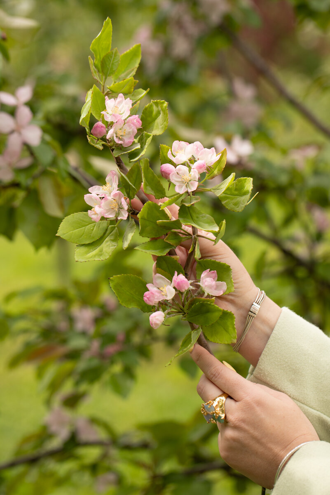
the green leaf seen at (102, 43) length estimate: 0.04 m
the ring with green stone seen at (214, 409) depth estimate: 0.60 m
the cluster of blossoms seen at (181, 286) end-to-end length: 0.06 m
